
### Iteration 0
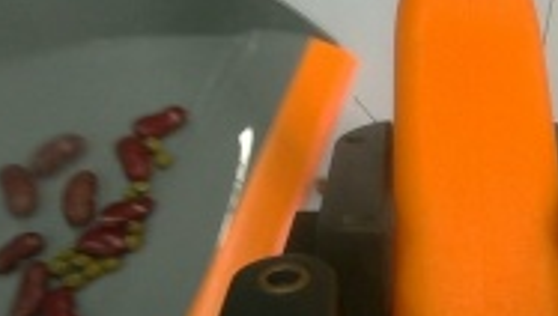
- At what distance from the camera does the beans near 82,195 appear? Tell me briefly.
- About 0.202m.
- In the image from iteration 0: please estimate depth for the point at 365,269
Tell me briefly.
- About 0.078m.
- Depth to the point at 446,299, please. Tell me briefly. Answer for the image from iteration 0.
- About 0.076m.

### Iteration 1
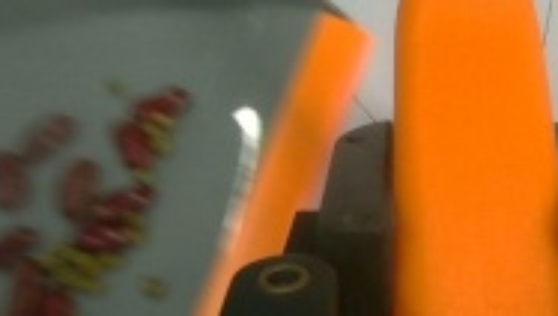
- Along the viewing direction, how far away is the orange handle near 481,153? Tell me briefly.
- Maybe 0.086m.
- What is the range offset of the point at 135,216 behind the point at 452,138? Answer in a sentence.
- I'd say 0.093m.
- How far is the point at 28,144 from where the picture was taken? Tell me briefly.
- 0.194m.

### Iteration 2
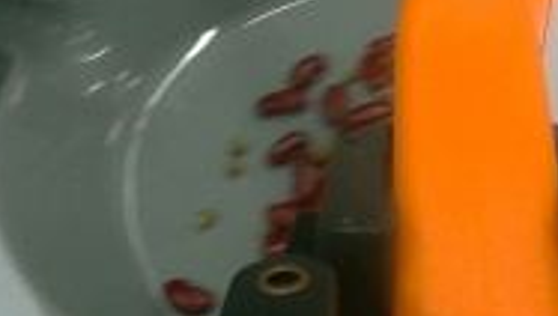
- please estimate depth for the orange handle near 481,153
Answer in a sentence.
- It's 0.086m away.

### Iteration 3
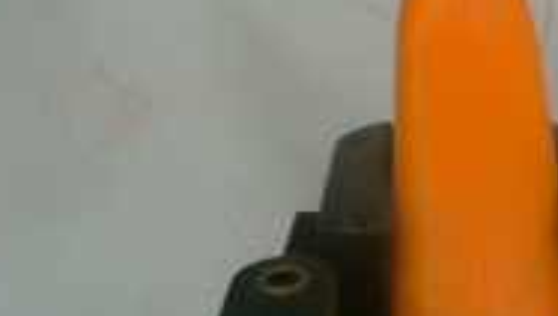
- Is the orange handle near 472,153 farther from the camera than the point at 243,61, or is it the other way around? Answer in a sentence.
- The point at 243,61 is more distant.
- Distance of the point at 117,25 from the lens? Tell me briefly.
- 0.283m.
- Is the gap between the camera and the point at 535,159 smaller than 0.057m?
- No
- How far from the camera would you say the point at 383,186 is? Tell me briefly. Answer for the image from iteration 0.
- Roughly 0.088m from the viewpoint.

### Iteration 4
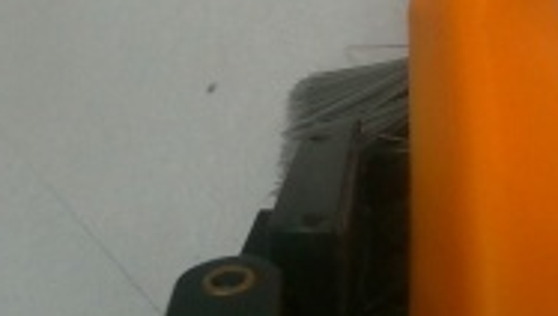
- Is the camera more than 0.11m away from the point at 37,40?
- Yes
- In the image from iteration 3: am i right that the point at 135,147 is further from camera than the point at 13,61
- No
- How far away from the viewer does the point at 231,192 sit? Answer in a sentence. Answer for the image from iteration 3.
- It's about 0.216m away.
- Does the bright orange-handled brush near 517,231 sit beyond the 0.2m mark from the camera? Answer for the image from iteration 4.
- No
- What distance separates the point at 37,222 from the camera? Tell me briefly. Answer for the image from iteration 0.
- 0.201m from the camera.
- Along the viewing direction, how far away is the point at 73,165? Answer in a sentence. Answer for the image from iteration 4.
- It's roughly 0.174m from the lens.
